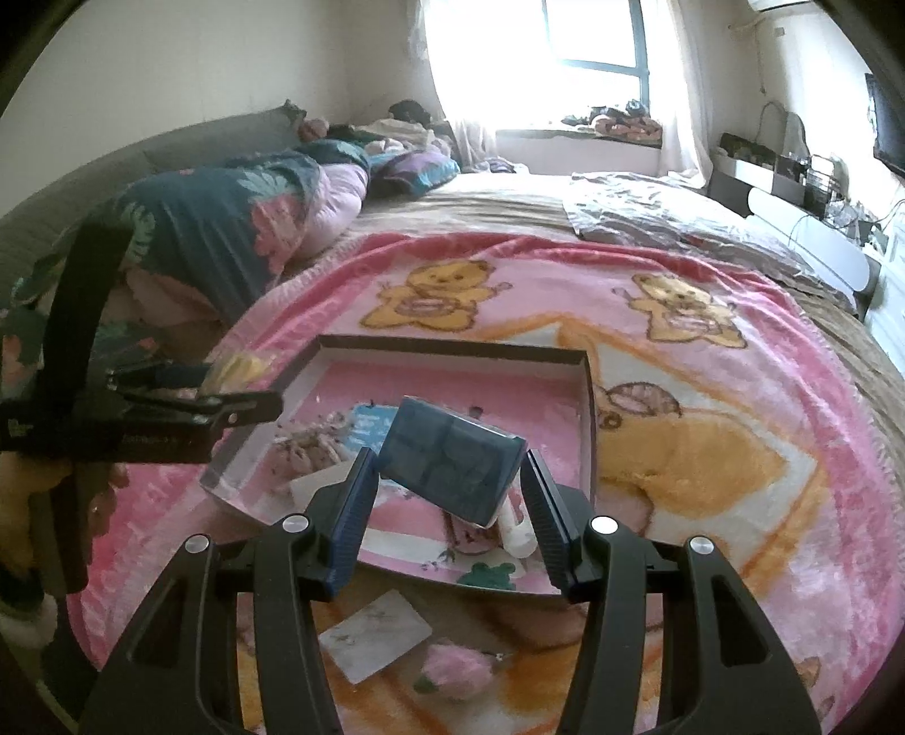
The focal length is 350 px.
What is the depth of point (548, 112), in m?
2.13
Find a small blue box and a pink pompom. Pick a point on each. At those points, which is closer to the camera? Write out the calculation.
Small blue box: at (460, 463), depth: about 10.4 cm
Pink pompom: at (451, 662), depth: about 13.1 cm
Comparison: 10.4 < 13.1
Answer: small blue box
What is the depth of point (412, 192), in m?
1.10
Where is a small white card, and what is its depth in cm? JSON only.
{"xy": [388, 626], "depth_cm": 16.5}
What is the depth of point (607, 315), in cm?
42.2
